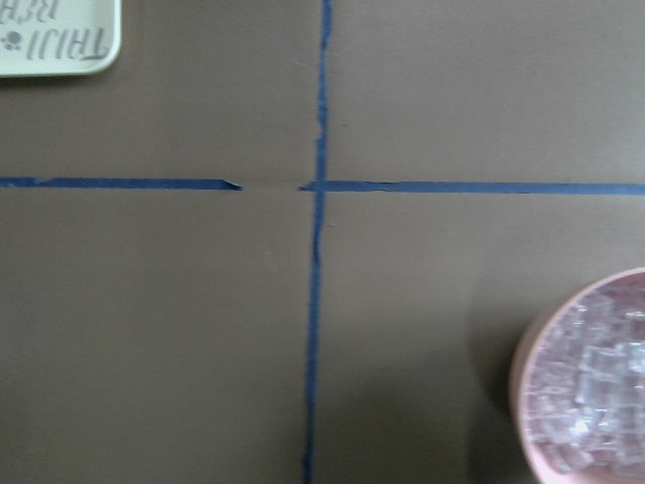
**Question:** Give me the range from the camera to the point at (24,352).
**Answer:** 17.4 inches.

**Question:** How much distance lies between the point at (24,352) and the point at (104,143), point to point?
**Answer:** 8.4 inches.

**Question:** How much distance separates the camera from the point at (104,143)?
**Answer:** 17.4 inches.

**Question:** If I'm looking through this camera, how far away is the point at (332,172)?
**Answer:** 17.3 inches.

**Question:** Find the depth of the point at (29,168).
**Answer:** 17.4 inches.

